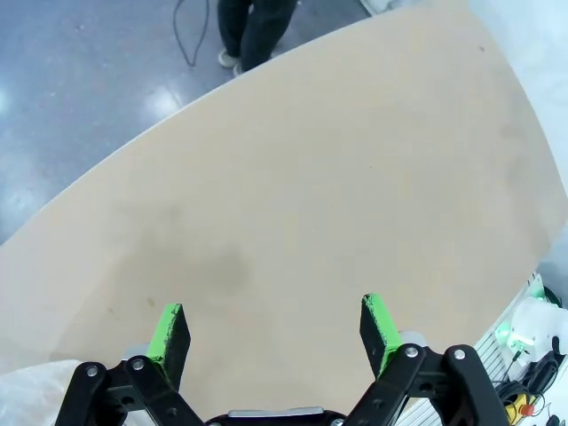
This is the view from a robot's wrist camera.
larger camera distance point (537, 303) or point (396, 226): point (537, 303)
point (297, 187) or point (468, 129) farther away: point (468, 129)
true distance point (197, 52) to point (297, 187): 47.3 inches
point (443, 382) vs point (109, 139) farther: point (109, 139)
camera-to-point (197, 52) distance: 51.3 inches
